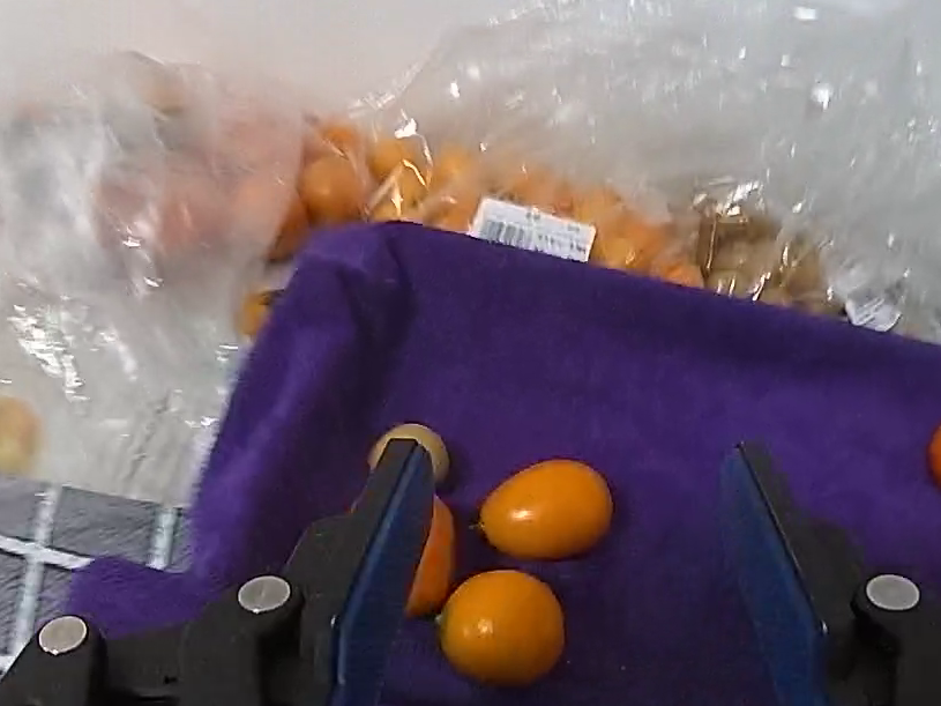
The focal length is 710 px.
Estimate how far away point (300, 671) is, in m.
0.064
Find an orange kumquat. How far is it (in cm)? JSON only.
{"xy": [500, 626], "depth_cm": 17.0}
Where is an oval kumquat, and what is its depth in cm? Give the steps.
Position in the image: (546, 508)
Edges: (479, 510), (613, 510)
Span in pixels = 613 − 479 = 134 px
Actual span ≈ 4.2 cm
Depth = focal length × actual span / span in pixels = 710 × 4.2 / 134 = 22.3 cm
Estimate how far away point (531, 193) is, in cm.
34.2
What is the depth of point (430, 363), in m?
0.275
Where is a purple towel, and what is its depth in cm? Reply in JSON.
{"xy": [706, 387], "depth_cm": 30.4}
